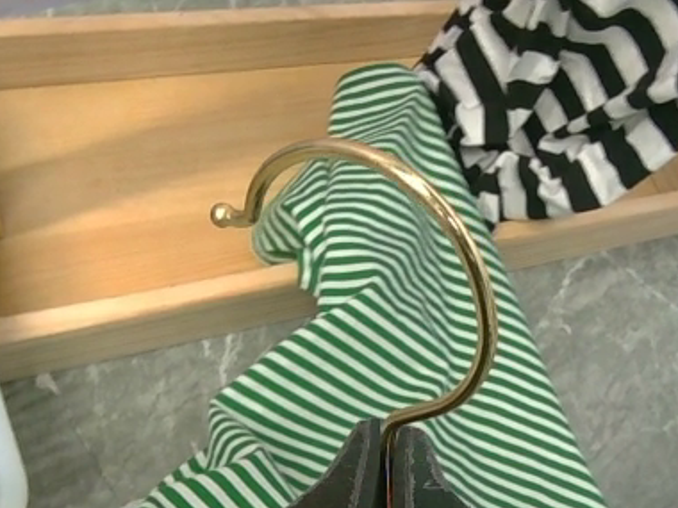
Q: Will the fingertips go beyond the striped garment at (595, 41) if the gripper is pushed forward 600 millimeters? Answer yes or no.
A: yes
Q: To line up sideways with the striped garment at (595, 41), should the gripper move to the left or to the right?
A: right
